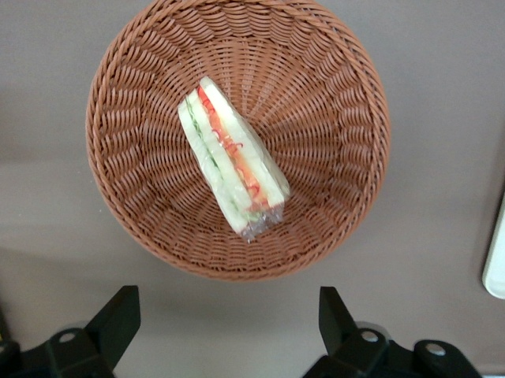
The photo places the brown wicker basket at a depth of 0.31 metres.
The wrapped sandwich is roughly 0.06 metres across.
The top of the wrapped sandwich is 0.13 metres above the table.
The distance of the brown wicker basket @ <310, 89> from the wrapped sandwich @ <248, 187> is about 0.14 metres.
